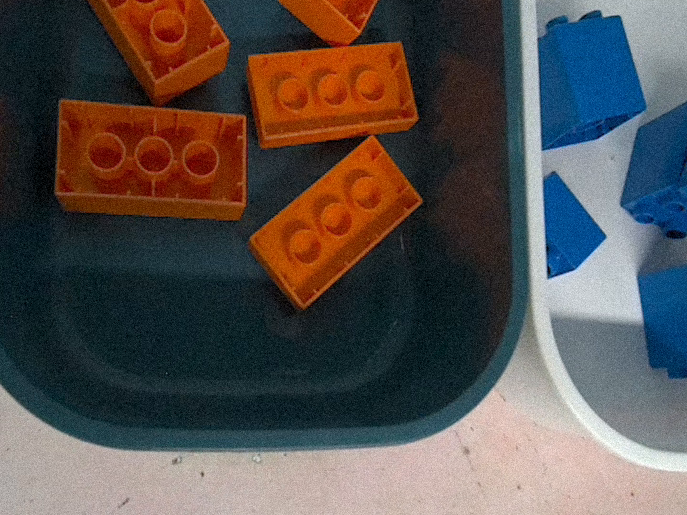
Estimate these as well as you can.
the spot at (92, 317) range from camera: 22.4 cm
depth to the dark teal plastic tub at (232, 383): 23.3 cm
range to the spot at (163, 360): 22.9 cm
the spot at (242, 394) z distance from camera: 23.2 cm
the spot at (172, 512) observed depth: 22.3 cm
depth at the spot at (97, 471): 21.8 cm
